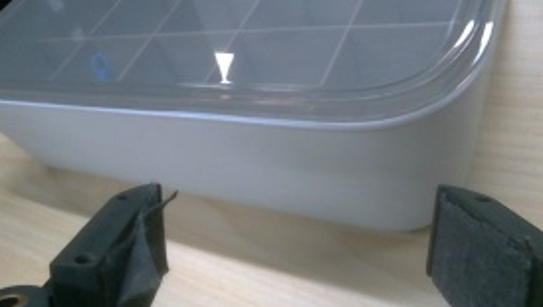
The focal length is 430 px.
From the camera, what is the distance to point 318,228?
0.214 meters

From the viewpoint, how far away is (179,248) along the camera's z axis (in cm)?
23.2

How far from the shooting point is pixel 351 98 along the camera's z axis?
0.143 meters

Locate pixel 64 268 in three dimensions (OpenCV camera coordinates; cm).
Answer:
(-3.2, 1.8, 6.4)

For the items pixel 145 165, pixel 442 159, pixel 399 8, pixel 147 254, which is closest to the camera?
pixel 147 254

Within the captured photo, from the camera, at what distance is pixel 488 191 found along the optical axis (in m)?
0.200

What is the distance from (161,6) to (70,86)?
9.9 centimetres

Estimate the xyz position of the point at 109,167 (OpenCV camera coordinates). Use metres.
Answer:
(-0.101, 0.009, 0.265)

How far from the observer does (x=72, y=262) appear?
6.5 cm

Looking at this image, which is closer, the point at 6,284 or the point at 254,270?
the point at 254,270

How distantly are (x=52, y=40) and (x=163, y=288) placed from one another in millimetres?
186

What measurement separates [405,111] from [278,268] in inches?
4.11

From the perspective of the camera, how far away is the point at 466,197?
9.1 centimetres

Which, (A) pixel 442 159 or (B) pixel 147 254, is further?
(A) pixel 442 159

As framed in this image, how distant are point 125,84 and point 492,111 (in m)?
0.182

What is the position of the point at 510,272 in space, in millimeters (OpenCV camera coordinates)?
(41, 20, 73)

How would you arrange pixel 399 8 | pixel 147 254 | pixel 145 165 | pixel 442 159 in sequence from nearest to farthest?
pixel 147 254 < pixel 442 159 < pixel 399 8 < pixel 145 165

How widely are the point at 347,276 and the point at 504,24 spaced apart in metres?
0.180

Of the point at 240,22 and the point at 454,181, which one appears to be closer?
the point at 454,181

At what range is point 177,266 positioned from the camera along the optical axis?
22.5 centimetres

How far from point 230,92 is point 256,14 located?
93mm

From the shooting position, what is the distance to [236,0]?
25.7 cm

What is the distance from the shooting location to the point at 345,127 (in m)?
0.146
